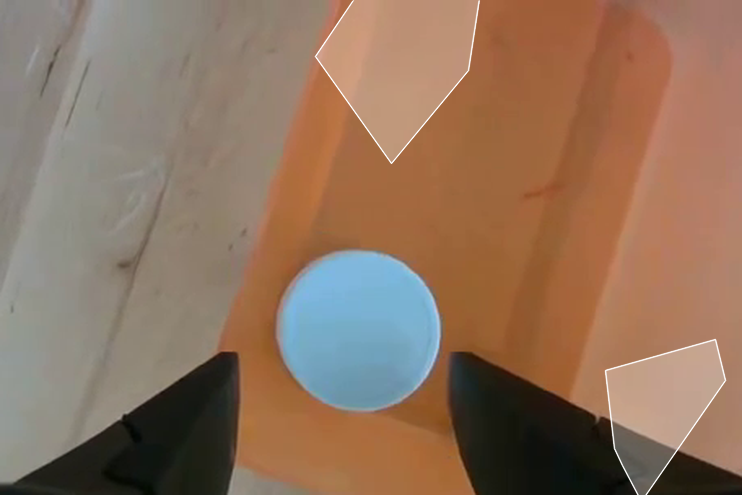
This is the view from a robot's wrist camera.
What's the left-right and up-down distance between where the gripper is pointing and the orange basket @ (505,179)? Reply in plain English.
6.1cm to the right and 2.6cm up, roughly.
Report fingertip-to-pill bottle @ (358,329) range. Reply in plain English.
About 1.4cm.
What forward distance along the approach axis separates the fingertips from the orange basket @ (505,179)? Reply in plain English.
9.7cm along the approach axis.
